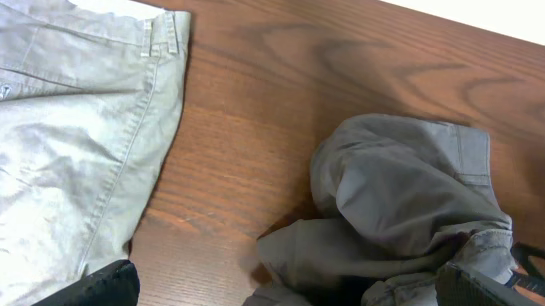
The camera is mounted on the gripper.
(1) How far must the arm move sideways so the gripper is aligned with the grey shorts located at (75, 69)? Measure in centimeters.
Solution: left 23.3
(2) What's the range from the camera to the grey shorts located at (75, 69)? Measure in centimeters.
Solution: 34.8
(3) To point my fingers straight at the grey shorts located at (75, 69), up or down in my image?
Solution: up
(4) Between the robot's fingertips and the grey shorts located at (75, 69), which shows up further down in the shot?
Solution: the robot's fingertips
